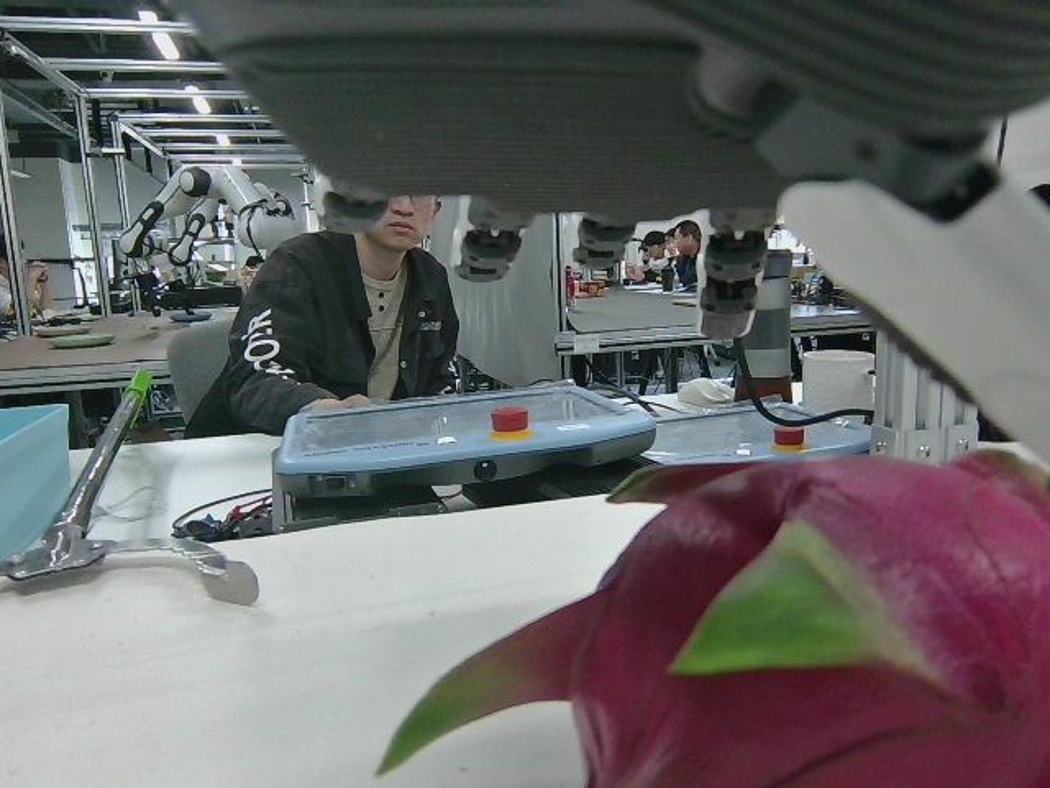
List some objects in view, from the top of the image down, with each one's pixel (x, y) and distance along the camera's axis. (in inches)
1. grey chair: [196, 355]; 60.1 in
2. white paper roll: [832, 380]; 36.0 in
3. light blue bin: [35, 468]; 27.1 in
4. metal tool: [66, 545]; 15.6 in
5. pink dragon fruit: [857, 621]; 4.7 in

